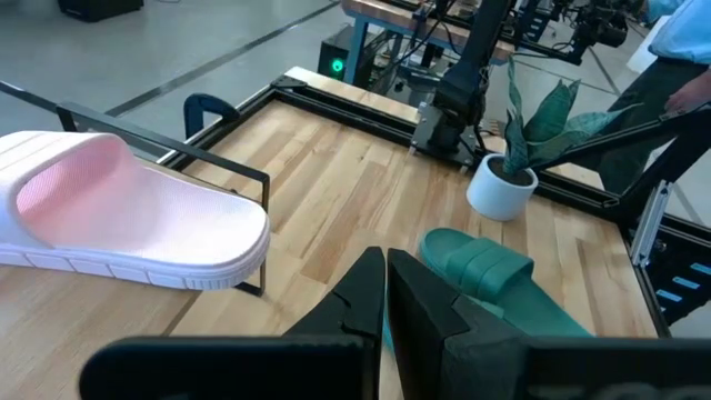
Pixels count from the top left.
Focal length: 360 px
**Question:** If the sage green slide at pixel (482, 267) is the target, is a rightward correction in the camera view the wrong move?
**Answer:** No.

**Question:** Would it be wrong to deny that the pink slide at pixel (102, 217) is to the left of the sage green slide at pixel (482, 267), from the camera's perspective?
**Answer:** Yes.

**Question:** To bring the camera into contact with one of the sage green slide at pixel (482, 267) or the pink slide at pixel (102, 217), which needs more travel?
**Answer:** The sage green slide.

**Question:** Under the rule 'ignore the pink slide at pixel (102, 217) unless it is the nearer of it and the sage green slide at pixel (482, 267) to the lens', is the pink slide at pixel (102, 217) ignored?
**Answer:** No.

